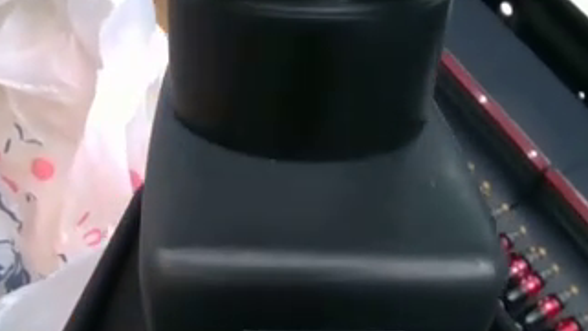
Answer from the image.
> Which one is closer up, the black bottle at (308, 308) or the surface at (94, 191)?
the black bottle at (308, 308)
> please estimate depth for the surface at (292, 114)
0.06 m
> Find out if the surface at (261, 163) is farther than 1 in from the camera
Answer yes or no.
yes
